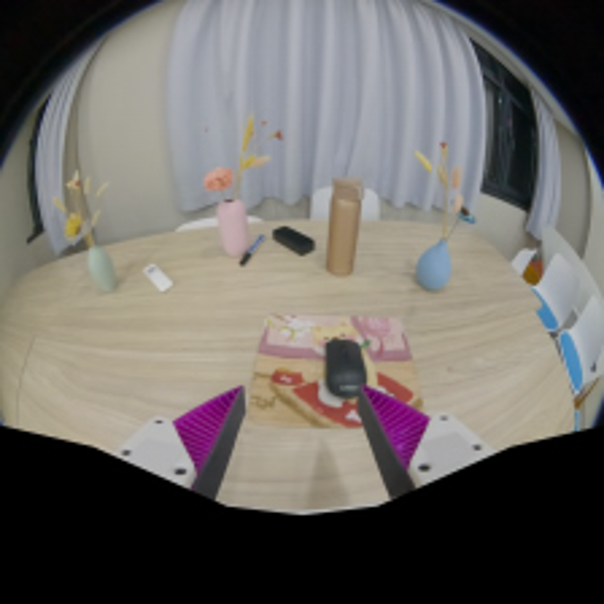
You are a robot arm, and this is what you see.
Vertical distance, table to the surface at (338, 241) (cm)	8.5
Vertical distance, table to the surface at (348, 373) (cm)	3.7
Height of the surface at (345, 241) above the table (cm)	8.7
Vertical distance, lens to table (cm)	32.0
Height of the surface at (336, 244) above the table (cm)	7.8
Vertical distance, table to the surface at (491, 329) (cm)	0.0
